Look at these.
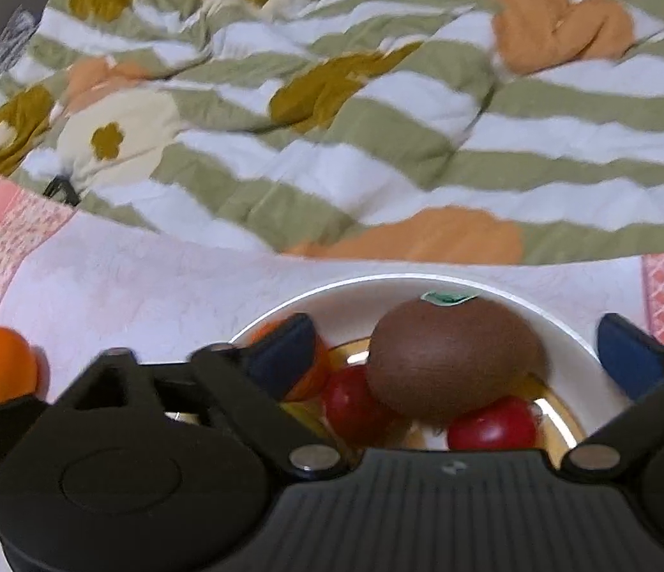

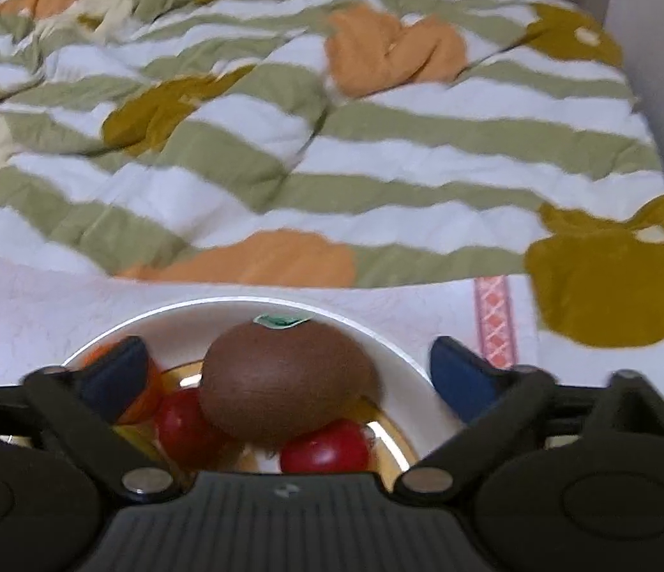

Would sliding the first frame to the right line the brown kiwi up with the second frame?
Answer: no
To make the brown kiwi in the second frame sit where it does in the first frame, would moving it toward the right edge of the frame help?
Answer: yes
